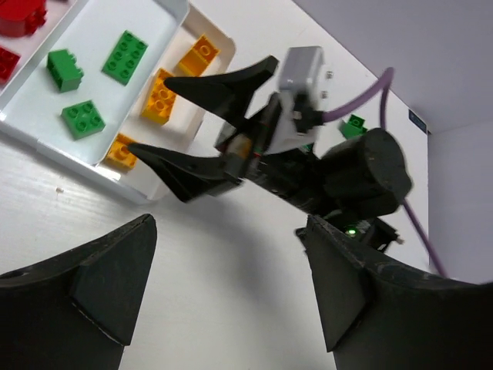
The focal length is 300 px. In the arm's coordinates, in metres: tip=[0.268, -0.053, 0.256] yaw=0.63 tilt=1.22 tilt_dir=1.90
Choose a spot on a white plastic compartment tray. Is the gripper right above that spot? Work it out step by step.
White plastic compartment tray: pixel (91, 26)
Where the gripper would land: (104, 241)
Error right in the image ≈ -0.044 m
Error up in the image ≈ 0.252 m
Image right, in the arm's axes = (cos(yaw), sin(yaw)) = (cos(0.63), sin(0.63)) = (0.808, 0.589)
Image up, in the arm's axes = (-sin(yaw), cos(yaw)) = (-0.589, 0.808)
Move = error right * image right + error up * image up = -0.044 * (0.808, 0.589) + 0.252 * (-0.589, 0.808) = (-0.184, 0.178) m
Goal = tip + move = (0.268, -0.053) + (-0.184, 0.178) = (0.084, 0.125) m
Length of the move = sqrt((-0.184)^2 + 0.178^2) = 0.256 m
Lined up (within 0.02 m)? 0.256 >= 0.02, so no
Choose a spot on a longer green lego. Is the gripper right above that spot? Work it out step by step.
Longer green lego: pixel (67, 75)
Where the gripper would land: (104, 241)
Error right in the image ≈ -0.062 m
Error up in the image ≈ 0.165 m
Image right, in the arm's axes = (cos(yaw), sin(yaw)) = (cos(0.63), sin(0.63)) = (0.808, 0.589)
Image up, in the arm's axes = (-sin(yaw), cos(yaw)) = (-0.589, 0.808)
Move = error right * image right + error up * image up = -0.062 * (0.808, 0.589) + 0.165 * (-0.589, 0.808) = (-0.147, 0.097) m
Goal = tip + move = (0.268, -0.053) + (-0.147, 0.097) = (0.121, 0.044) m
Length of the move = sqrt((-0.147)^2 + 0.097^2) = 0.176 m
Lined up (within 0.02 m)? 0.176 >= 0.02, so no
